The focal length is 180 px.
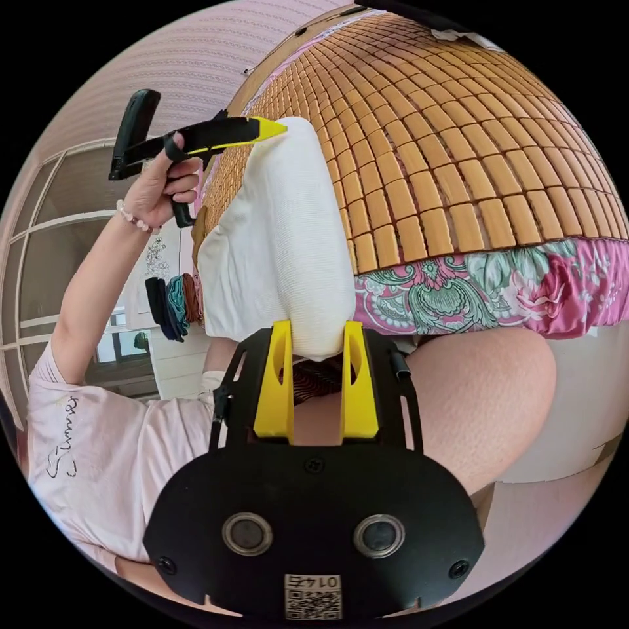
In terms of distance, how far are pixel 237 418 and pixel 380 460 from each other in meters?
0.05

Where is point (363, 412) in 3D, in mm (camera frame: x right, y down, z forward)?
(18, 35, 65)

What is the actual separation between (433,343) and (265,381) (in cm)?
15.0

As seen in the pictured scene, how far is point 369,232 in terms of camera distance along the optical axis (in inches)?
6.09

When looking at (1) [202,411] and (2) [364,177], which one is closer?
(2) [364,177]

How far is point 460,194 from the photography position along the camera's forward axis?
0.295 ft

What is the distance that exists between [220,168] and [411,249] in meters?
0.90

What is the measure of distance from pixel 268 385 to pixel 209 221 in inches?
33.12

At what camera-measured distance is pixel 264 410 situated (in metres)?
0.07

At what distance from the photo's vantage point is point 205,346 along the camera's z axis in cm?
132.6

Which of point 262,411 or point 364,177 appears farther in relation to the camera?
point 364,177

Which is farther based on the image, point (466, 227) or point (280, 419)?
point (466, 227)

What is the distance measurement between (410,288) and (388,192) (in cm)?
8.7

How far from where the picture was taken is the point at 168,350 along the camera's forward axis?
1100 mm

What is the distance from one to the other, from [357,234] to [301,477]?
183 mm

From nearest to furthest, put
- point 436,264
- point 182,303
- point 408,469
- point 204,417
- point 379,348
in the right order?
point 408,469
point 379,348
point 436,264
point 204,417
point 182,303

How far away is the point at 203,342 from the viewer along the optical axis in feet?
4.30

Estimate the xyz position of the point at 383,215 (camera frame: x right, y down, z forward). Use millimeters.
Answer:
(59, -94, 139)

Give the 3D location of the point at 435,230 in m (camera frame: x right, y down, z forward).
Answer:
(0.090, -0.069, 0.111)

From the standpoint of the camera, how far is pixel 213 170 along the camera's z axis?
69.0 centimetres

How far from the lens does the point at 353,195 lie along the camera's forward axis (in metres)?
0.16

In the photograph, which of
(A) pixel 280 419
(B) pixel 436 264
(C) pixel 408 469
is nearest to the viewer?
(C) pixel 408 469

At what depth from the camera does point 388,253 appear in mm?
143
